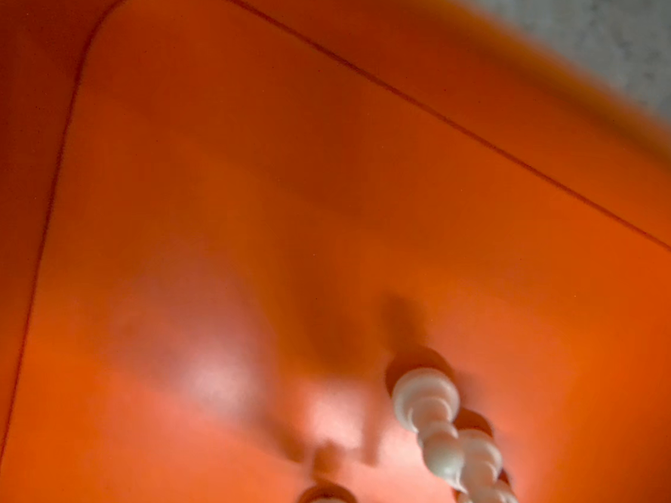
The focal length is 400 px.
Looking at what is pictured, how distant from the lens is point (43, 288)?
92 mm

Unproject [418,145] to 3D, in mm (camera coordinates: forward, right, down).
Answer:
(84, 17, -19)

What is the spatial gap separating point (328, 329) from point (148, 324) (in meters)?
0.04

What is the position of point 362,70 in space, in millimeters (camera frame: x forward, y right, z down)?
(82, 5, -32)

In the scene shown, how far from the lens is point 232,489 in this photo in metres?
0.10

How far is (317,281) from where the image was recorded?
0.09m

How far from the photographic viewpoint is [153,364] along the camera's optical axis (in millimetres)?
96

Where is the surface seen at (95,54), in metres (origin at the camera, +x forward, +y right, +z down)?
(0.081, -0.046, -0.034)

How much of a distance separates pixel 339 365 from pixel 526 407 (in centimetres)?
4.8

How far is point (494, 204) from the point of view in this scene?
86mm

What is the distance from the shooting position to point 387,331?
93mm

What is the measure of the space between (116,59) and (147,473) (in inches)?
3.69

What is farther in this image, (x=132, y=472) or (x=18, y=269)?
(x=132, y=472)

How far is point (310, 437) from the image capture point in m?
0.10

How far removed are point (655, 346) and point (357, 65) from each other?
0.09 m

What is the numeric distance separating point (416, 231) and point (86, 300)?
77 millimetres

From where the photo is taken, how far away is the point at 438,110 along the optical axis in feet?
0.28

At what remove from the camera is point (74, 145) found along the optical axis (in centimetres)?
8.5

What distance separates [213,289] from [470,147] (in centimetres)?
6.2
